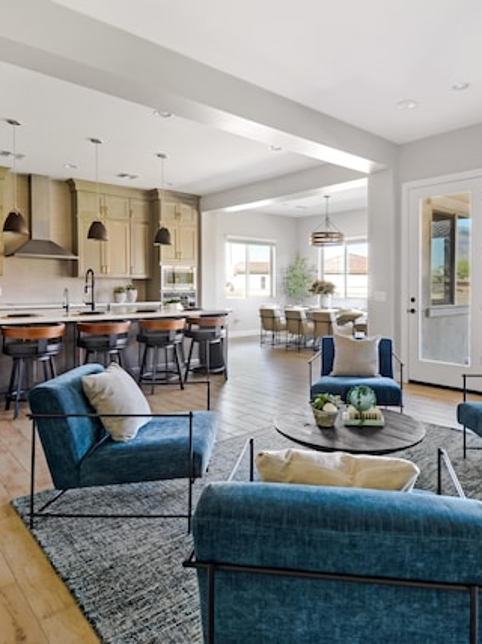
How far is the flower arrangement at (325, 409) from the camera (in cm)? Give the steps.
Edge pixels: (325, 393), (325, 428)
Real size ≈ 20.3 cm
Size in pixels = 428 - 393 = 35 px
Focal length ≈ 470 px
Distance = focal length × real size / size in pixels = 470 × 20.3 / 35 = 272.6 cm
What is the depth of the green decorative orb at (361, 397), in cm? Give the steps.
Edge pixels: (346, 398), (376, 398)
Real size ≈ 17.9 cm
Size in pixels = 376 - 346 = 30 px
Distance = focal length × real size / size in pixels = 470 × 17.9 / 30 = 280.4 cm
